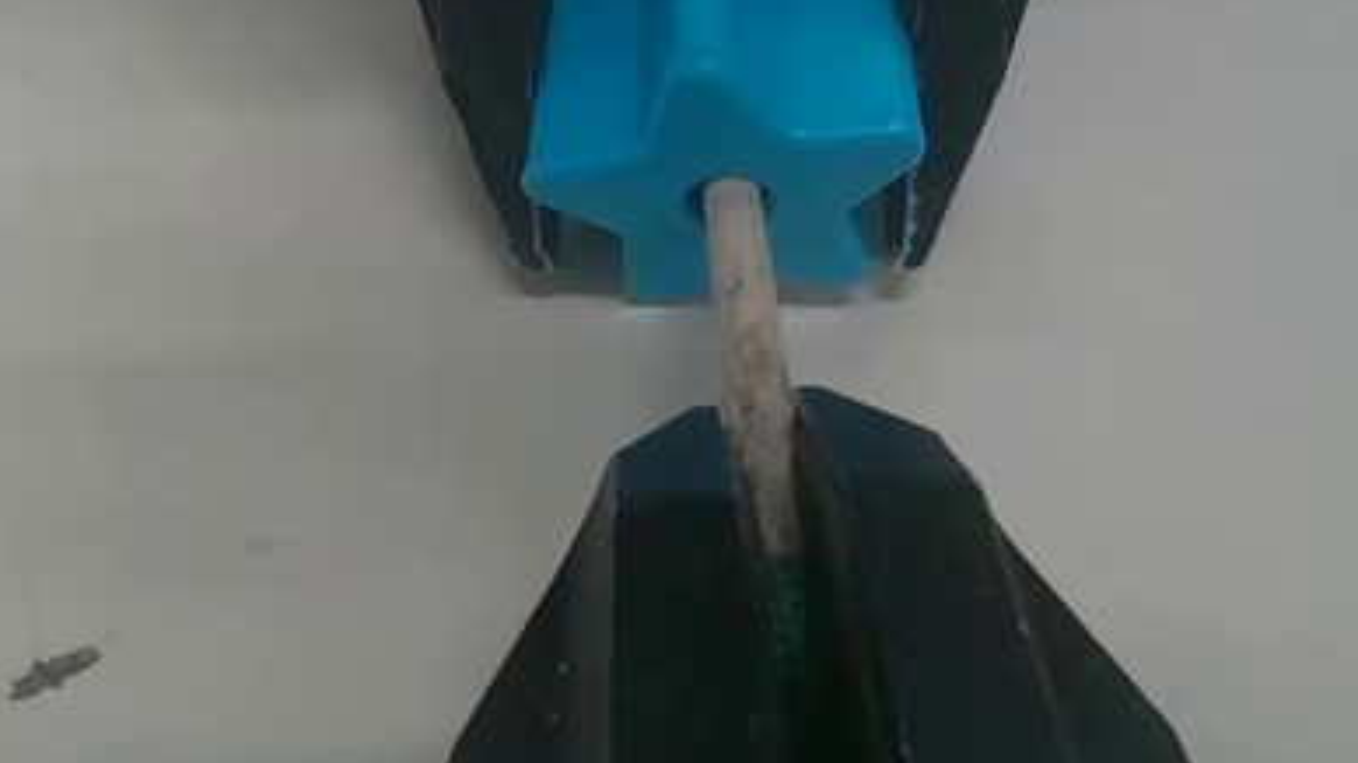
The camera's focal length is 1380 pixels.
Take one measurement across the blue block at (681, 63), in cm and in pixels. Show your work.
True size: about 3.3 cm
Endpoints: (548, 41), (917, 104)
Size in the image = sqrt((917 - 548)^2 + (104 - 41)^2) = 374 px
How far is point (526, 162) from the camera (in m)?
0.12
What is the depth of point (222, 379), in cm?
13.1
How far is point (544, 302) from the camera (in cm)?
13.5
